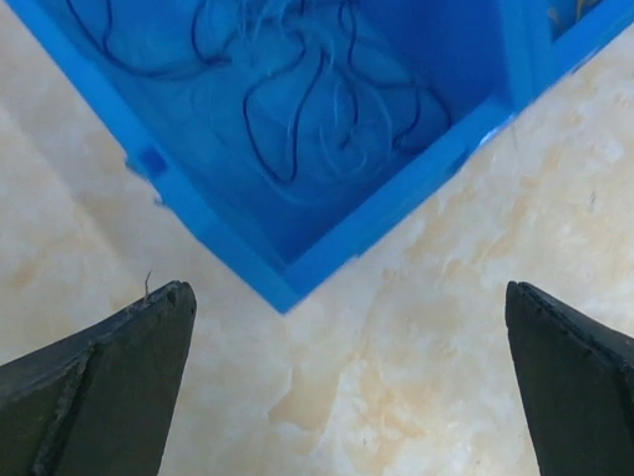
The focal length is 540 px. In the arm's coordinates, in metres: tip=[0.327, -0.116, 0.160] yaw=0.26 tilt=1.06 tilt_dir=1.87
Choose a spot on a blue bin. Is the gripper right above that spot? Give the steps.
Blue bin: pixel (300, 62)
Where the gripper would land: (363, 312)
Error right in the image ≈ -0.036 m
Error up in the image ≈ 0.139 m
Image right, in the arm's axes = (cos(yaw), sin(yaw)) = (cos(0.26), sin(0.26)) = (0.966, 0.257)
Image up, in the arm's axes = (-sin(yaw), cos(yaw)) = (-0.257, 0.966)
Move = error right × image right + error up × image up = -0.036 × (0.966, 0.257) + 0.139 × (-0.257, 0.966) = (-0.070, 0.125) m
New position = tip + move = (0.327, -0.116) + (-0.070, 0.125) = (0.257, 0.009) m
Distance to move = √((-0.070)² + 0.125²) = 0.143 m
Lined up (within 0.02 m)? 0.143 ≥ 0.02, so no
